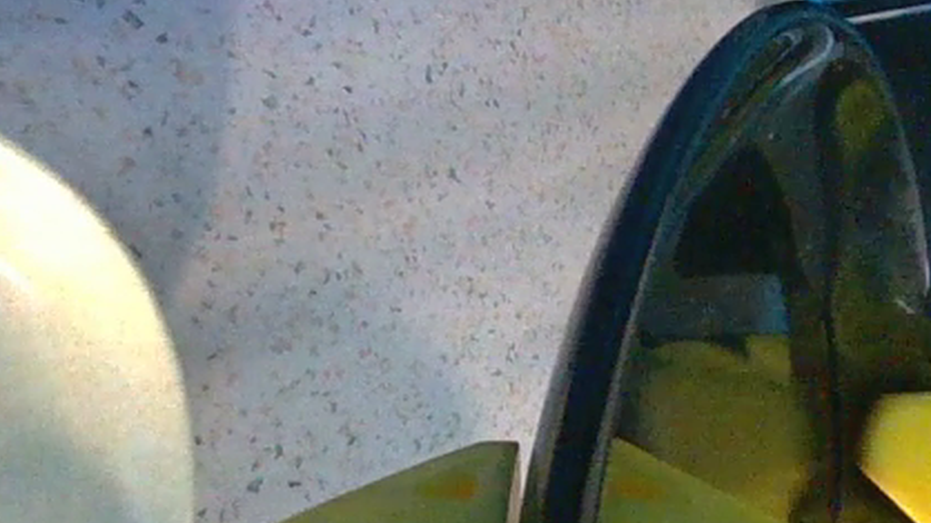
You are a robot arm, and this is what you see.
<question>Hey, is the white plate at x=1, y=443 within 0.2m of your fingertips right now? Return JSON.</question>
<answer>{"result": true}</answer>
